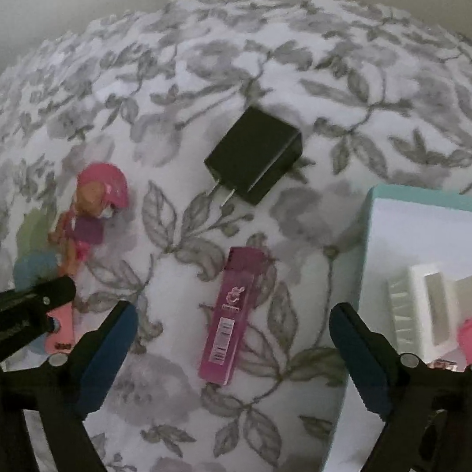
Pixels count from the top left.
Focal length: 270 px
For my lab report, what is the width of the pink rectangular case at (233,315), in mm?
It's about 19 mm across.
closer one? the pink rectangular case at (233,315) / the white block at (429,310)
The white block, by the look of it.
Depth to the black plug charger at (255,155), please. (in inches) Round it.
The camera is 6 in from the black plug charger at (255,155).
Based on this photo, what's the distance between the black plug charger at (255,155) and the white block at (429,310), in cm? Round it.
About 12 cm.
